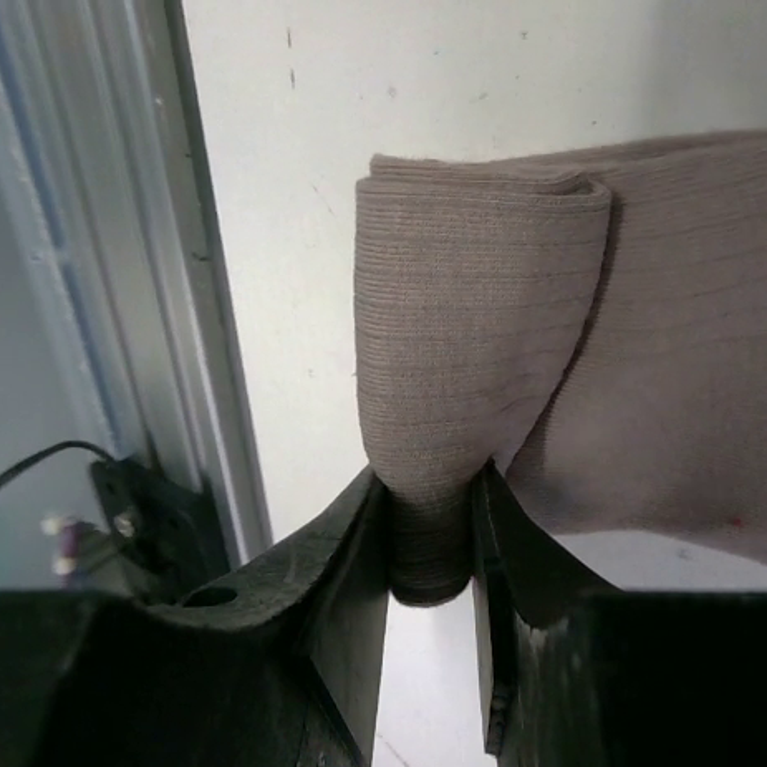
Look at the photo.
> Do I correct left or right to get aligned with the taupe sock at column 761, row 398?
right
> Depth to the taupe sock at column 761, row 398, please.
around 11.5cm
